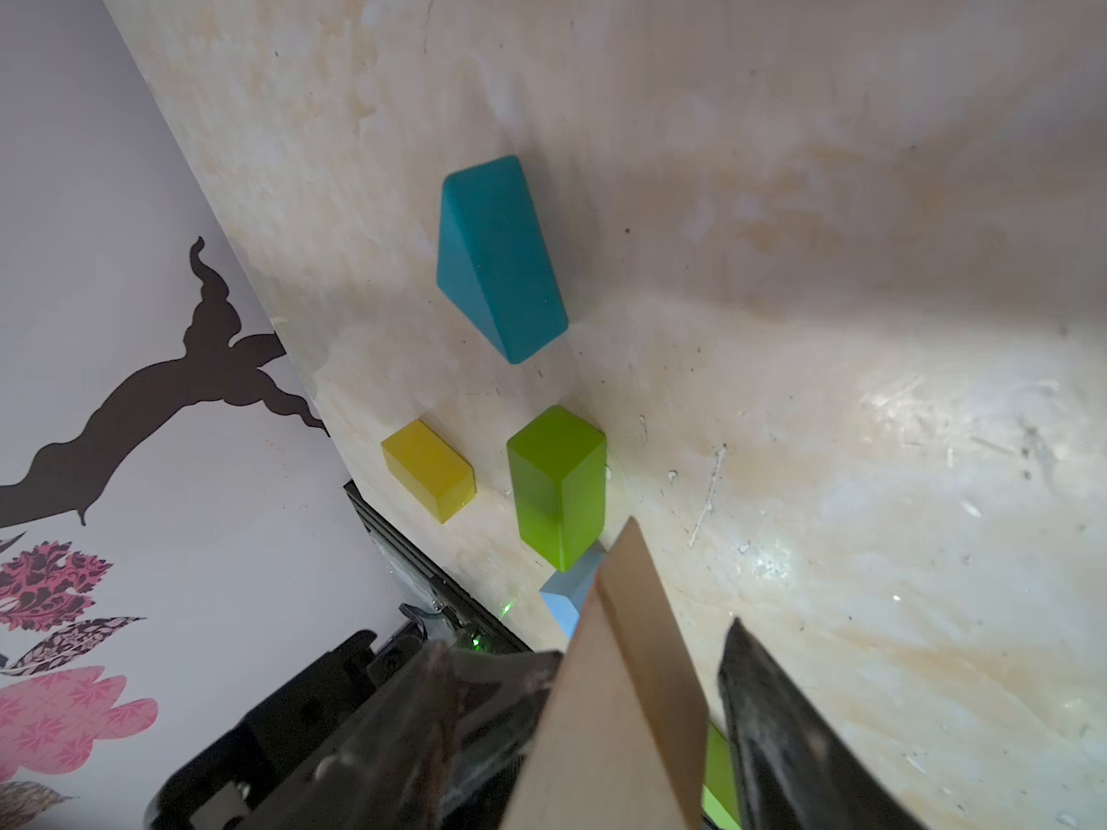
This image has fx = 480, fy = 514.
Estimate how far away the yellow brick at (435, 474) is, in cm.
31.7
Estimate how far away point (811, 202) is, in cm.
10.5
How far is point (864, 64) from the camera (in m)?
0.089
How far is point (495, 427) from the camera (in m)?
0.261
